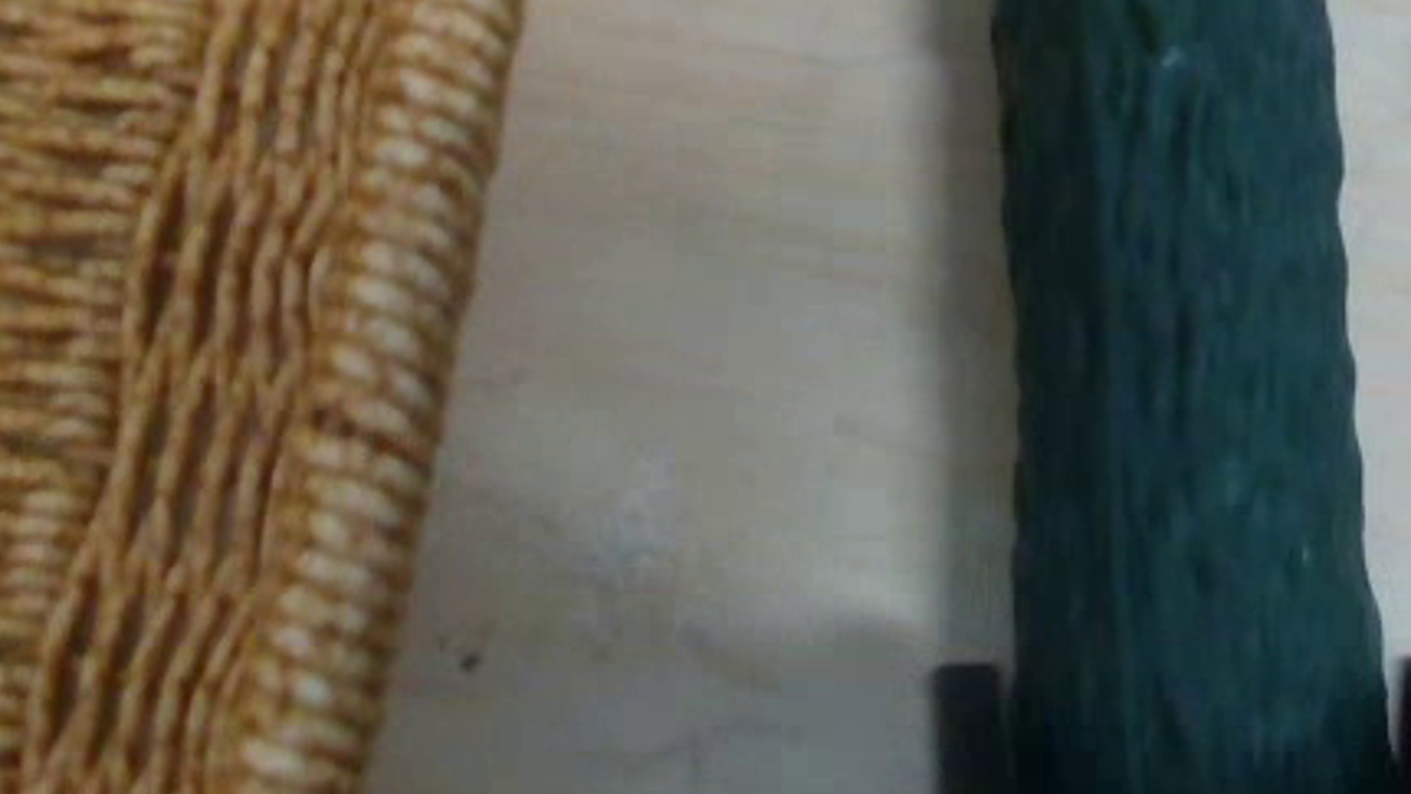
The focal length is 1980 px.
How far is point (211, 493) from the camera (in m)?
0.209
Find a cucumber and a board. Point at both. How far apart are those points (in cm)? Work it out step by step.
Cucumber: at (1163, 247), depth ≈ 19.3 cm
Board: at (720, 411), depth ≈ 22.6 cm
Difference in the image plane ≈ 4.8 cm
Depth difference = 22.6 − 19.3 = 3.3 cm
Straight-line distance = √(difference in the image plane² + depth difference²) = √(4.8² + 3.3²) = 5.8 cm
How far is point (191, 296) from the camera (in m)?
0.212
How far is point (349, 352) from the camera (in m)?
0.147
